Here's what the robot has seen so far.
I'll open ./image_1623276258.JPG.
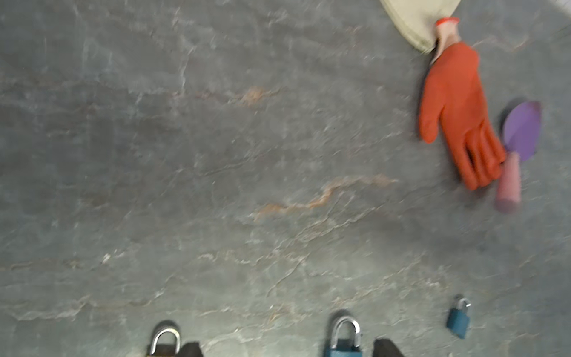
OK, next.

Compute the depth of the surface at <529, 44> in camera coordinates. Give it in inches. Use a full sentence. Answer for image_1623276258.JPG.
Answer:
The distance from the camera to the surface at <529, 44> is 20.2 inches.
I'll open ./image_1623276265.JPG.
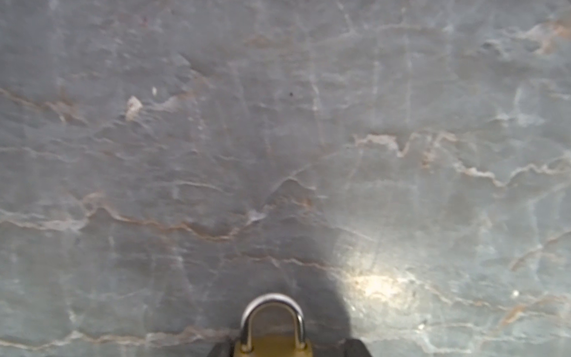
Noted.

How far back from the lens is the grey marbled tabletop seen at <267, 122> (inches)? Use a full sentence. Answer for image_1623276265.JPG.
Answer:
The estimated depth of the grey marbled tabletop seen at <267, 122> from the camera is 3.2 inches.
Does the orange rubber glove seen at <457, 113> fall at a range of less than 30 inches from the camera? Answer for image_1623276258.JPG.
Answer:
yes
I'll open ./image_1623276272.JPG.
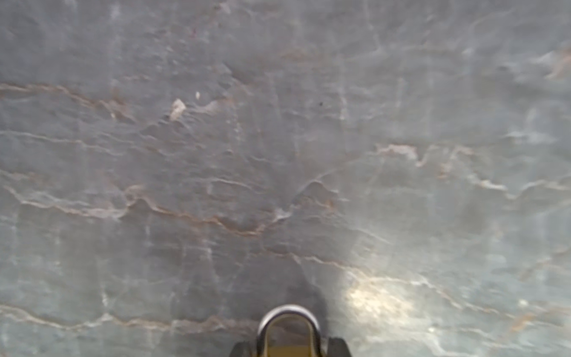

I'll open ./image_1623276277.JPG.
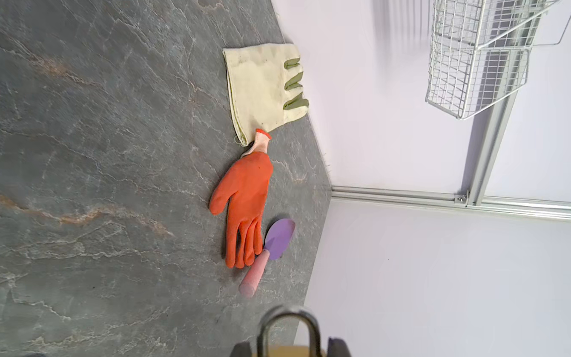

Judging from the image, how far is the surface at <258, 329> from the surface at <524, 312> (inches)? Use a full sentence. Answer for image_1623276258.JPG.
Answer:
Measured in 3D, the distance from the surface at <258, 329> to the surface at <524, 312> is 15.5 inches.
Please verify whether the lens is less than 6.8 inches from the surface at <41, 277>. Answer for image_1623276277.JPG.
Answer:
no
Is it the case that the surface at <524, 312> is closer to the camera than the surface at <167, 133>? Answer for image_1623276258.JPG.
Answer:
no
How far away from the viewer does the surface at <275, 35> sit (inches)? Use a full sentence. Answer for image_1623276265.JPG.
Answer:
The estimated depth of the surface at <275, 35> from the camera is 3.1 inches.
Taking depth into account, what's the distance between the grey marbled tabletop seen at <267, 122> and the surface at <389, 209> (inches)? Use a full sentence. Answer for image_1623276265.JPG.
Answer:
The real-world distance between the grey marbled tabletop seen at <267, 122> and the surface at <389, 209> is approximately 1.8 inches.
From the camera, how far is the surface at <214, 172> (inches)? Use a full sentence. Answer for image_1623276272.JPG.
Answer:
The surface at <214, 172> is at a depth of 3.6 inches.
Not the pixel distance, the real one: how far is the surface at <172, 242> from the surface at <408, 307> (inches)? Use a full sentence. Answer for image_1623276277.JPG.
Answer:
As the crow flies, the surface at <172, 242> to the surface at <408, 307> is 24.9 inches.
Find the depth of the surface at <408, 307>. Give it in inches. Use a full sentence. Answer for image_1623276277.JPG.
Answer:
The surface at <408, 307> has a depth from the camera of 28.1 inches.
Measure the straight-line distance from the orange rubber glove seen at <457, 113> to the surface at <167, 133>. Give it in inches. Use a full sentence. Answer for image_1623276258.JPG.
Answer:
The distance of the orange rubber glove seen at <457, 113> from the surface at <167, 133> is about 13.5 inches.
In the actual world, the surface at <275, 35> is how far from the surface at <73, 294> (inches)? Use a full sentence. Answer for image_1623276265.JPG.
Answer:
From the surface at <275, 35> to the surface at <73, 294> it is 3.7 inches.
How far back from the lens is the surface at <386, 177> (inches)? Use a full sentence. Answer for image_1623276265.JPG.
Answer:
The camera is separated from the surface at <386, 177> by 3.4 inches.
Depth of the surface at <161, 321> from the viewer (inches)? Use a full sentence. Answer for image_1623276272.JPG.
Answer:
Along the camera's viewing axis, the surface at <161, 321> is 3.8 inches out.
